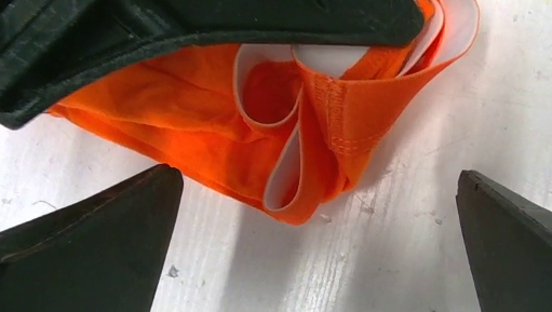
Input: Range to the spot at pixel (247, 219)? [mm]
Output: 196 millimeters
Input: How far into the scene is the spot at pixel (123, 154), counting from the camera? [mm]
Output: 218 millimeters
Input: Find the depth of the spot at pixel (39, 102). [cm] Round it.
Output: 11 centimeters
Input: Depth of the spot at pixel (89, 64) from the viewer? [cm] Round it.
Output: 11 centimeters
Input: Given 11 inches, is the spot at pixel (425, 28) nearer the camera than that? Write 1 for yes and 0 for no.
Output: 1
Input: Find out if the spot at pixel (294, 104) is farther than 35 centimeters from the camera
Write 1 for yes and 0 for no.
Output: 0
